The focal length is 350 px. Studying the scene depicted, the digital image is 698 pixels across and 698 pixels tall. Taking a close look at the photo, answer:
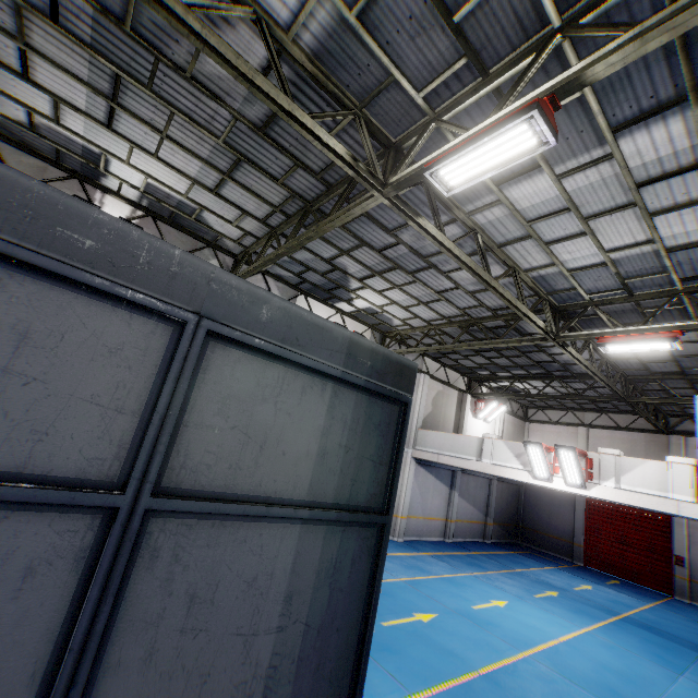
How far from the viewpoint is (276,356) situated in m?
2.44

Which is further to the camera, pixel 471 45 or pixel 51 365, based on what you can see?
pixel 471 45

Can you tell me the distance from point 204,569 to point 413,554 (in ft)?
48.4

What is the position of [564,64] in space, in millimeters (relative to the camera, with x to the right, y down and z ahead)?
(2941, -3880, 4766)

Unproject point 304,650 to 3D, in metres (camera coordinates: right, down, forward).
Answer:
(-0.31, 2.10, 2.44)

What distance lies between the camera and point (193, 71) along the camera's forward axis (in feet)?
19.8

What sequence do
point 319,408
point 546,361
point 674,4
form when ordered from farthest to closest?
1. point 546,361
2. point 674,4
3. point 319,408

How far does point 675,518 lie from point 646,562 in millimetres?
2801

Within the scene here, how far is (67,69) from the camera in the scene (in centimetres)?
655

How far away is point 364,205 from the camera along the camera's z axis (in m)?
6.62

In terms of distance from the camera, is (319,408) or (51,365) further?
(319,408)

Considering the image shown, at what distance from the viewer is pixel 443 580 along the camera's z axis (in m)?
12.0

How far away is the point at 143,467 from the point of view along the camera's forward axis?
1857 mm

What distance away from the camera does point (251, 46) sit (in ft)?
17.8

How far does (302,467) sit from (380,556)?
1103mm

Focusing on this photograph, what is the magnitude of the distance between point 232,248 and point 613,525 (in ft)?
80.9

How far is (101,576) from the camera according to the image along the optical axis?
172 cm

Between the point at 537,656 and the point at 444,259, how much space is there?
996cm

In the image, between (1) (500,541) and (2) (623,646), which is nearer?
(2) (623,646)

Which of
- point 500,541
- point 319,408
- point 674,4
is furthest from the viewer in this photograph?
point 500,541

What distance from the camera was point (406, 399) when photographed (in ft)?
10.5

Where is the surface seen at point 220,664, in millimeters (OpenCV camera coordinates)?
(-765, 1885, 2084)

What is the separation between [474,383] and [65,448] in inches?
861
